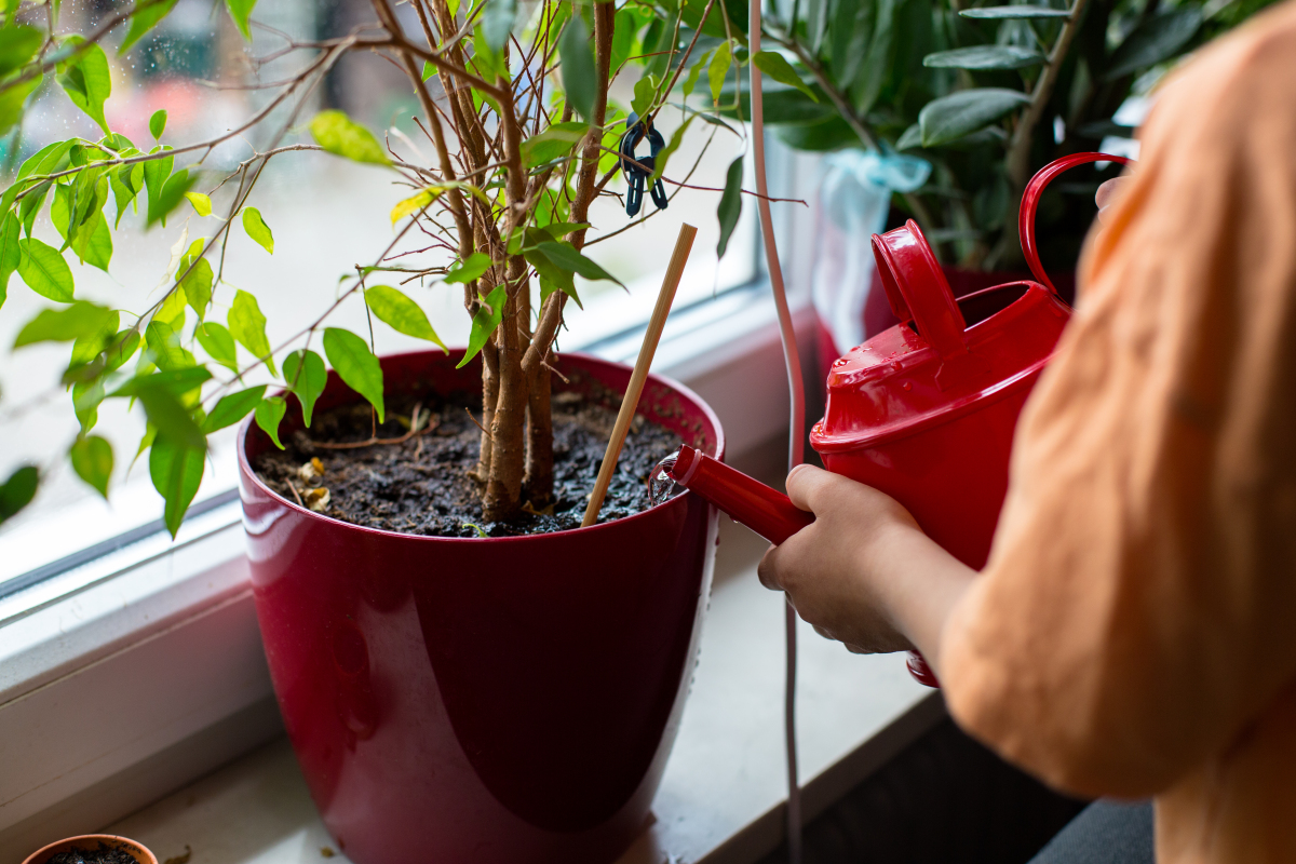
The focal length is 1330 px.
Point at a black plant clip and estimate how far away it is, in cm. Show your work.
Pixel: (640, 164)
Edges: (636, 115), (637, 214)
Span in pixels = √((637 - 636)² + (214 - 115)²) = 99 px
Physical span ≈ 4.7 cm
Depth = focal length · physical span / span in pixels = 1330 · 4.7 / 99 = 63.1 cm
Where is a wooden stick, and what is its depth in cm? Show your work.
Pixel: (640, 370)
Edges: (585, 526), (689, 226)
Span in pixels = √((689 - 585)² + (526 - 226)²) = 318 px
Physical span ≈ 15.7 cm
Depth = focal length · physical span / span in pixels = 1330 · 15.7 / 318 = 65.7 cm
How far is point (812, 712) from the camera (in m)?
0.958
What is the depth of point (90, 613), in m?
0.771
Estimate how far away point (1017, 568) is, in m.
0.464
